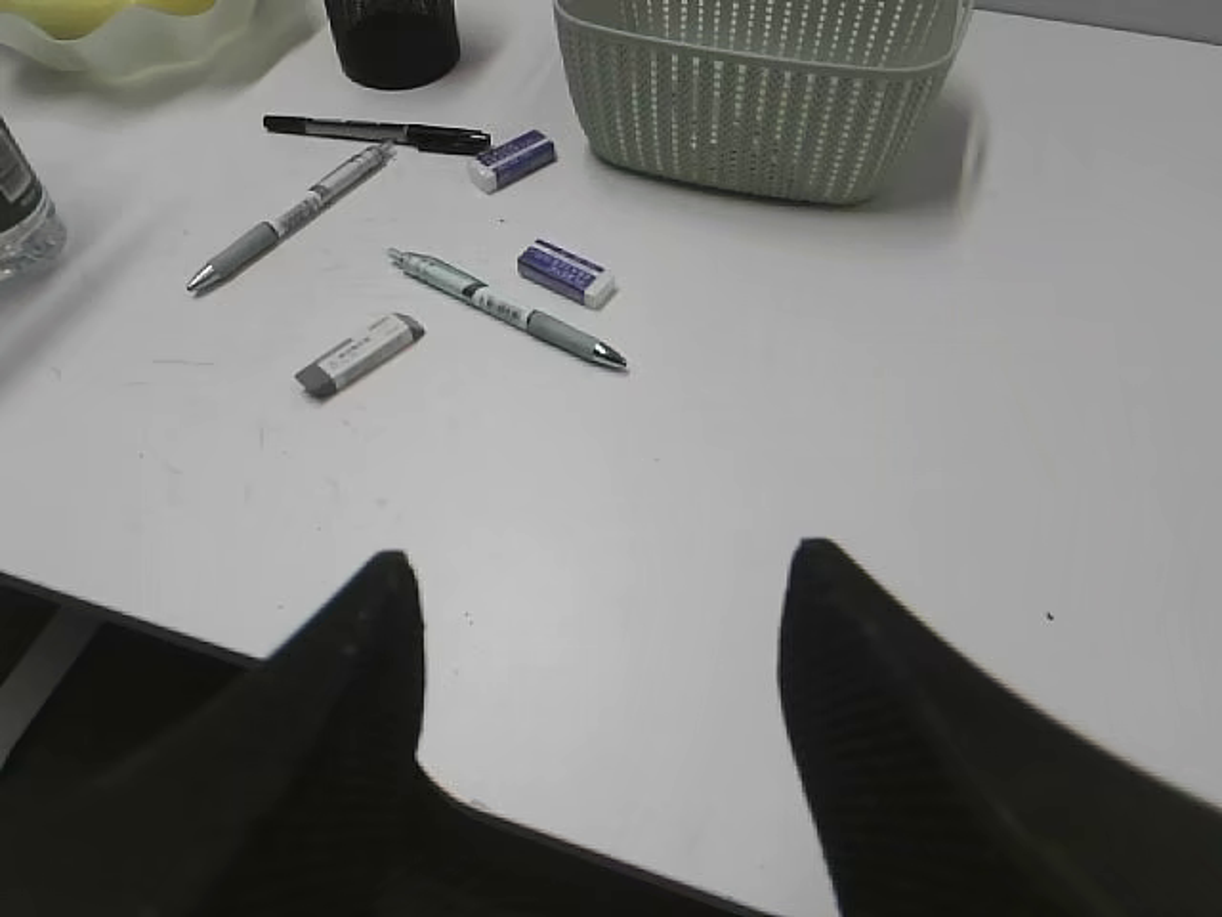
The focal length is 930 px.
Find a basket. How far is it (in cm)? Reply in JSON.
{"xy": [795, 100], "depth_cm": 45.4}
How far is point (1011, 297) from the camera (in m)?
0.465
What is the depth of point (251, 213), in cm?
52.1
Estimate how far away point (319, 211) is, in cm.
51.9
